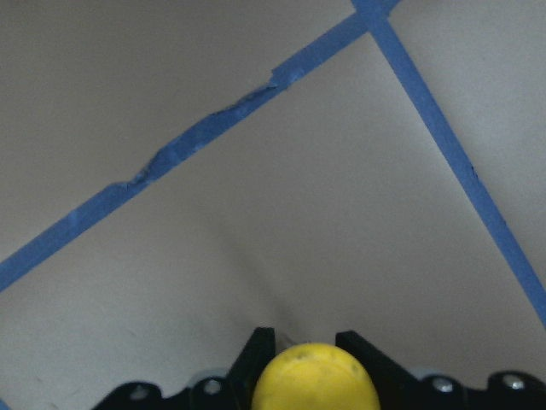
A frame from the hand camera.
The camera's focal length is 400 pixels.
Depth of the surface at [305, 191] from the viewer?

Roughly 18.4 cm from the viewpoint.

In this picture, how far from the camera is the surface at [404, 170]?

Approximately 18.9 cm.

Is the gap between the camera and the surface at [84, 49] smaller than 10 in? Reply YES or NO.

YES.

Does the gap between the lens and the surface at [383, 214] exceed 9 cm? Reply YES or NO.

YES.

